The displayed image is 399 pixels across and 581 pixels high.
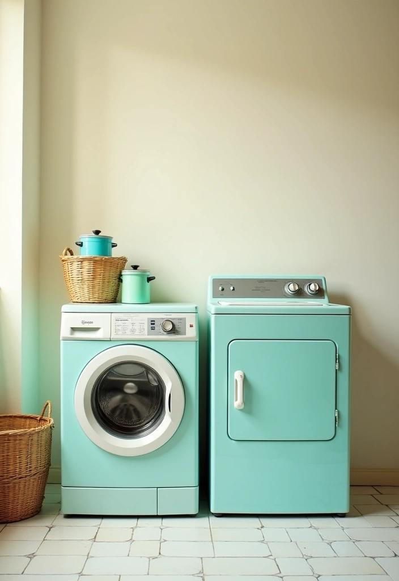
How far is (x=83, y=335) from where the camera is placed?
222 centimetres

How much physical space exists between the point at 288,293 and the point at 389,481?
1148 mm

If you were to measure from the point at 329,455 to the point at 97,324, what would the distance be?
3.77ft

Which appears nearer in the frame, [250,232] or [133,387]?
[133,387]

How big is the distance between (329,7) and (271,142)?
2.55ft

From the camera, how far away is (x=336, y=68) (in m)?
2.73

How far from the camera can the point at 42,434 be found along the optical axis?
2248 millimetres

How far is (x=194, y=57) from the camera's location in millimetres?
2697

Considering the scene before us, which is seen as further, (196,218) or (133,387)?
(196,218)

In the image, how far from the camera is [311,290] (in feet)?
8.40

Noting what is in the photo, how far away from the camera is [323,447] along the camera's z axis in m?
2.23

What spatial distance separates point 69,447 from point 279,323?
105 cm

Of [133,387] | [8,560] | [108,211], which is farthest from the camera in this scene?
[108,211]

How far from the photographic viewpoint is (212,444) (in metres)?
2.23

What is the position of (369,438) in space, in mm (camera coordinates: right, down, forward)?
(905, 784, 2740)

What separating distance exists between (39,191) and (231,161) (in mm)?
1016

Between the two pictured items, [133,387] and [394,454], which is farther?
[394,454]

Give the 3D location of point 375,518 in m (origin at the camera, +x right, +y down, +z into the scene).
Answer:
(0.78, 1.01, 2.28)

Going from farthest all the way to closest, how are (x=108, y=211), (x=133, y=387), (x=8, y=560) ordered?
1. (x=108, y=211)
2. (x=133, y=387)
3. (x=8, y=560)

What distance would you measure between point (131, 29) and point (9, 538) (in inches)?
96.8

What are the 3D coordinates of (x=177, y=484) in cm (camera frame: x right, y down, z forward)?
(-9, 84, 223)

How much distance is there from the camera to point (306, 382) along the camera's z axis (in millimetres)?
2230

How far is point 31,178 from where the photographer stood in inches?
101
